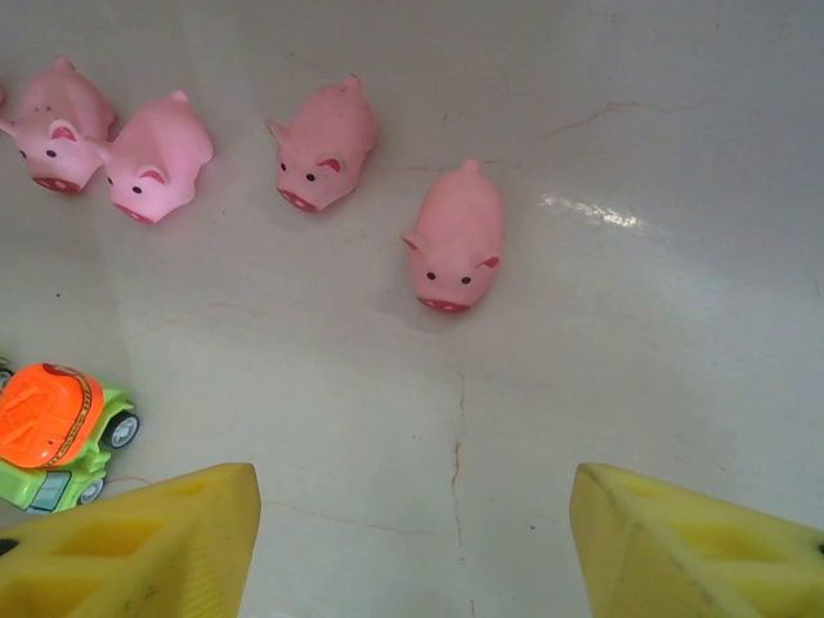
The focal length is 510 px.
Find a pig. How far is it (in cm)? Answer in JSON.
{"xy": [453, 238], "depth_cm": 16.0}
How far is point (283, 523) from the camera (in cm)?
16.8
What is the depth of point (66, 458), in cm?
15.4
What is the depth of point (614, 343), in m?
0.172
